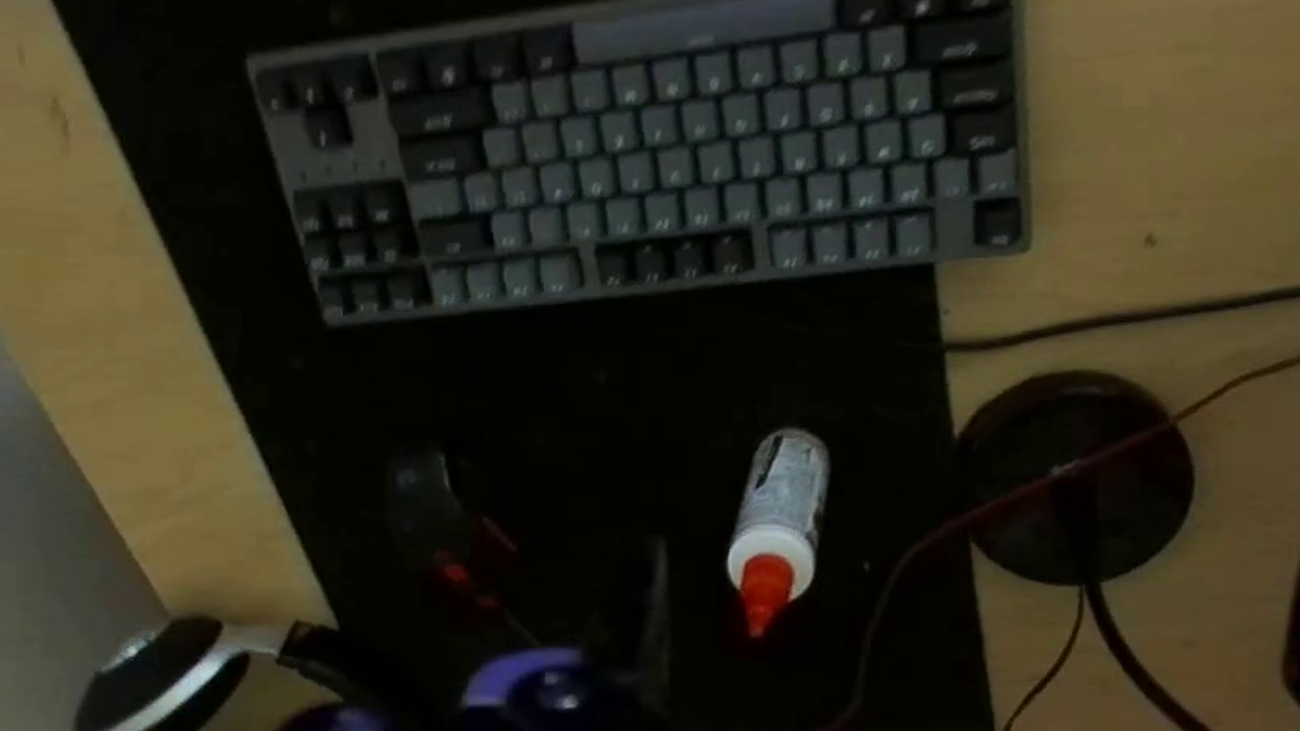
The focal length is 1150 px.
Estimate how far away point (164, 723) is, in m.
0.710
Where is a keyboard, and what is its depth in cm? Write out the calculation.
Location: (760, 129)
Endpoints: (288, 204), (1020, 93)
Size in the image = √((1020 − 288)² + (204 − 93)²) = 740 px
Actual size ≈ 36.0 cm
Depth = focal length × actual size ÷ size in the image = 1150 × 36.0 ÷ 740 = 55.9 cm
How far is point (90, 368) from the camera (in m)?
0.674
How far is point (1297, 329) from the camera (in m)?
0.568
